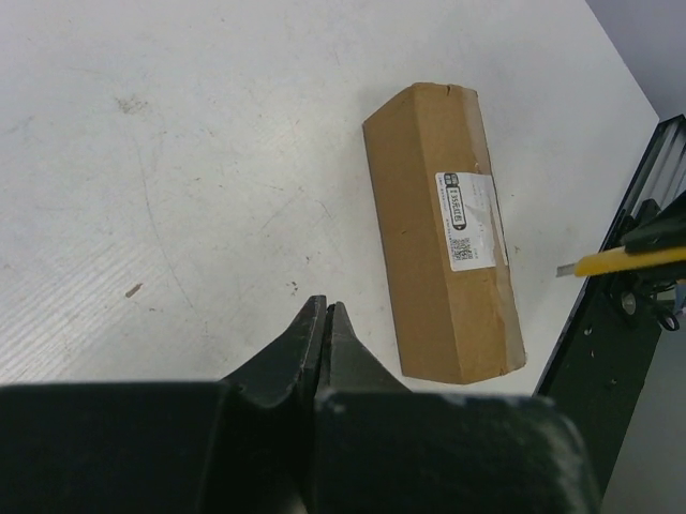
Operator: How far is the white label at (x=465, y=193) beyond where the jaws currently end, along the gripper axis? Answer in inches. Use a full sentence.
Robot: The gripper's remaining advance to be level with the white label at (x=465, y=193) is 6.6 in.
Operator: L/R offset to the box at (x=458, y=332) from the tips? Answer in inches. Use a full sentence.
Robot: The lateral shift required before the jaws line up with the box at (x=458, y=332) is 3.5 in right.
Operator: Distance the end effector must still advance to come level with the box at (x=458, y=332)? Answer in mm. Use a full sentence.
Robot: Looking down the gripper's axis, the fingertips are behind the box at (x=458, y=332) by 73 mm.
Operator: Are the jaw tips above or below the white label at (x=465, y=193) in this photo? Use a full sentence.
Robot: In the photo, the jaw tips are below the white label at (x=465, y=193).
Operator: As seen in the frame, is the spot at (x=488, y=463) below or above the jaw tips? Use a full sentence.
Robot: In the frame, the spot at (x=488, y=463) is below the jaw tips.
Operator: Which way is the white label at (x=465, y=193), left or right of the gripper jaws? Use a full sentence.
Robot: To reach the white label at (x=465, y=193), the hand has to go right.
